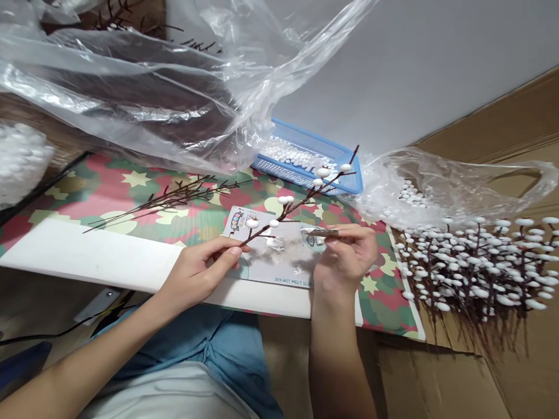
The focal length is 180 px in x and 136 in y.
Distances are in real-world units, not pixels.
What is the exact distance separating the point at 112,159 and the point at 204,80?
0.716 feet

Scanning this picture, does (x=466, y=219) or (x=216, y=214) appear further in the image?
(x=466, y=219)

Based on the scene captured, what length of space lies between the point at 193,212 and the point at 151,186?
0.088 meters

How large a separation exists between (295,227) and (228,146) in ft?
0.705

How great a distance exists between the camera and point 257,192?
13.97 inches

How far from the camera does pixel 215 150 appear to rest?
0.692 ft

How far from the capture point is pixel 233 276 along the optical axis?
24.9 centimetres

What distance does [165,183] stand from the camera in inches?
10.55

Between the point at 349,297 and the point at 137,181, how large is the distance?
354 millimetres

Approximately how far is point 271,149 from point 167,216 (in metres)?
0.298

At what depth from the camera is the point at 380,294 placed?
0.378 meters

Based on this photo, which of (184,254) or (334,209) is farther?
(334,209)

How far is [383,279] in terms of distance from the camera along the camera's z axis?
1.317 feet

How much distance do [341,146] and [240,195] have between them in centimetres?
32.7

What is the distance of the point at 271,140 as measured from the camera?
0.424 metres

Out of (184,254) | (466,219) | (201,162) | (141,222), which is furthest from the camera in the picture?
(466,219)

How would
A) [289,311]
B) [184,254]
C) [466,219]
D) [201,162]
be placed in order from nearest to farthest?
[184,254] < [201,162] < [289,311] < [466,219]

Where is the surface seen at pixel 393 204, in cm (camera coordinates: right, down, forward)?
(25.4, -1.6, 48.2)

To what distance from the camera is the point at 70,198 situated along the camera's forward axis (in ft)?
0.623

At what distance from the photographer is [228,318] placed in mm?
356

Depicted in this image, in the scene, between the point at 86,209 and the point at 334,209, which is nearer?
the point at 86,209

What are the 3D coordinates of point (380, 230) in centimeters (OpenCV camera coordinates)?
(22.3, 6.2, 47.6)

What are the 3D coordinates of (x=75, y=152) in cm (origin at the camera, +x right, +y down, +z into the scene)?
(-30.1, -11.3, 21.3)
